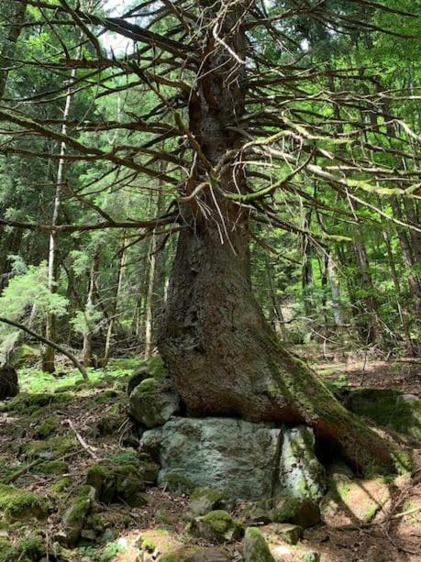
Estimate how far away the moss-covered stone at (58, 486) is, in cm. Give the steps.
Edge pixels: (50, 492), (72, 479)
True size: about 24.8 cm
Apparent size = sqrt((72 - 50)^2 + (492 - 479)^2) = 26 px
Focal length: about 410 px
Depth = focal length * true size / apparent size = 410 * 24.8 / 26 = 391.1 cm
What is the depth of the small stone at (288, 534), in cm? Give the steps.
Edge pixels: (271, 528), (302, 532)
True size: about 28.1 cm
Apparent size = sqrt((302 - 271)^2 + (532 - 528)^2) = 31 px
Depth = focal length * true size / apparent size = 410 * 28.1 / 31 = 371.6 cm
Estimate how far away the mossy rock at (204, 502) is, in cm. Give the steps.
Edge pixels: (188, 501), (224, 501)
True size: about 34.9 cm
Apparent size = 224 - 188 = 36 px
Depth = focal length * true size / apparent size = 410 * 34.9 / 36 = 397.5 cm
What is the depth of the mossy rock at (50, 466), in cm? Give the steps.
Edge pixels: (33, 469), (68, 468)
True size: about 37.8 cm
Apparent size = sqrt((68 - 33)^2 + (469 - 468)^2) = 35 px
Depth = focal length * true size / apparent size = 410 * 37.8 / 35 = 442.8 cm
